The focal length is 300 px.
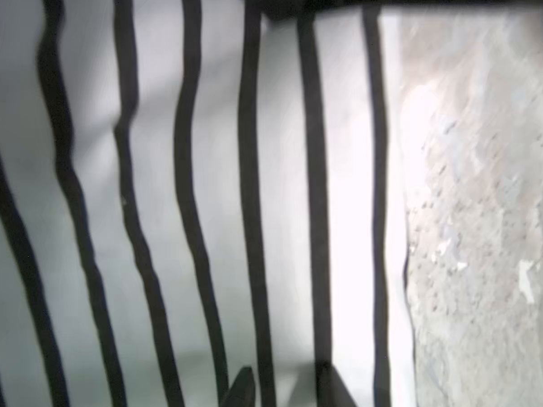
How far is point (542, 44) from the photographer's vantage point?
0.377 feet

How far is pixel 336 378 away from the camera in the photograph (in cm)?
8.4

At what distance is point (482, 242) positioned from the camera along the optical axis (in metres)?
0.131

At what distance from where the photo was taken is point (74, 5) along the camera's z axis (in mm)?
94

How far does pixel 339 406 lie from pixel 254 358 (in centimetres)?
5.4

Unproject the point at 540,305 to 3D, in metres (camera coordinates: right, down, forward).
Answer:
(0.131, 0.047, 0.140)

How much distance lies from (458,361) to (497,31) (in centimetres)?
13.8

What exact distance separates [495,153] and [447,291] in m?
0.060

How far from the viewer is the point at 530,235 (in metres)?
0.132

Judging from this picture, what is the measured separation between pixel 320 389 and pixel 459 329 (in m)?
0.075

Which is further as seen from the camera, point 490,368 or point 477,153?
point 490,368

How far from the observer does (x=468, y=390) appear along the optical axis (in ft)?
0.480

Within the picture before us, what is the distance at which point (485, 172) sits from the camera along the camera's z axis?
0.124m

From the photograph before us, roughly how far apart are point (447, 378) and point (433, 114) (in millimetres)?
119

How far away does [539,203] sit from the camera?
12.9cm

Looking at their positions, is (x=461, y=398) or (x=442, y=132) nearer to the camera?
(x=442, y=132)

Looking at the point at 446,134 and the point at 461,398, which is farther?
the point at 461,398

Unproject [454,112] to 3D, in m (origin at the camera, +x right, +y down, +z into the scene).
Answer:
(0.074, -0.034, 0.118)

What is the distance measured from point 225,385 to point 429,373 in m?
0.096

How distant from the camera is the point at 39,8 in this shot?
0.312 feet

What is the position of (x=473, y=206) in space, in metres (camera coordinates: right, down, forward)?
(0.088, 0.001, 0.127)
